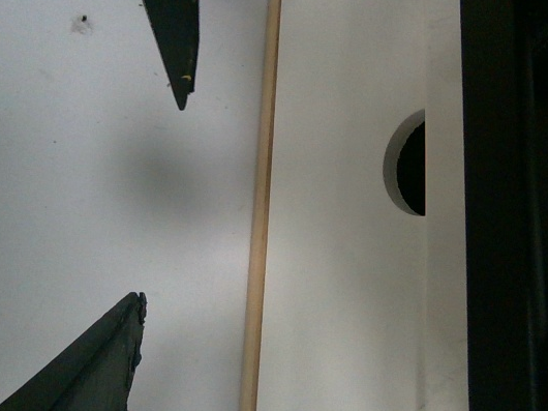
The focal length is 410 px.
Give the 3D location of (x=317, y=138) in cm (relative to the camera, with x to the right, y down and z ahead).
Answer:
(2.1, -3.3, 20.2)

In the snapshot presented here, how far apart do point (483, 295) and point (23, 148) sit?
0.184 metres

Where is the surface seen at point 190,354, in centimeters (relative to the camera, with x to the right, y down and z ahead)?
(-4.3, 7.7, 21.2)

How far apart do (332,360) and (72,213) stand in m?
0.132

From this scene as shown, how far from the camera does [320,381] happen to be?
175mm

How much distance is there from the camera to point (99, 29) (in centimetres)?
20.4

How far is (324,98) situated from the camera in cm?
20.2

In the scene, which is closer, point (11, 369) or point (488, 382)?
point (488, 382)

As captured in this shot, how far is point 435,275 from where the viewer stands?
12.6 centimetres

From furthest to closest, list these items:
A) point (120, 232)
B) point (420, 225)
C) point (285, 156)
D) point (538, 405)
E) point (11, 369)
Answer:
point (285, 156), point (120, 232), point (11, 369), point (420, 225), point (538, 405)

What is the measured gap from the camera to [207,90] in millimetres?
237

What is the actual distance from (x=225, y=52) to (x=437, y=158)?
0.163 meters

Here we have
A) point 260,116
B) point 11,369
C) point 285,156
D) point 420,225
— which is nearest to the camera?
point 420,225

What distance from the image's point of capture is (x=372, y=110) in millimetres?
171

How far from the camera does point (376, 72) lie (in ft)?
0.564

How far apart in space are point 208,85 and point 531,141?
0.613 feet

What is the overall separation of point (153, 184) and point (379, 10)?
0.134m

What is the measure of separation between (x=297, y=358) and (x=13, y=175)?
0.150 metres

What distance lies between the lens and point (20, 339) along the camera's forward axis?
168mm

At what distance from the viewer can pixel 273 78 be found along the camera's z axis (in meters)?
0.249

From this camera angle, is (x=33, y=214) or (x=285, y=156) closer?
(x=33, y=214)

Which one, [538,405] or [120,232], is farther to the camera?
[120,232]

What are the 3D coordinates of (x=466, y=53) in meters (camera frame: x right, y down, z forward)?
(0.046, -0.036, 0.098)
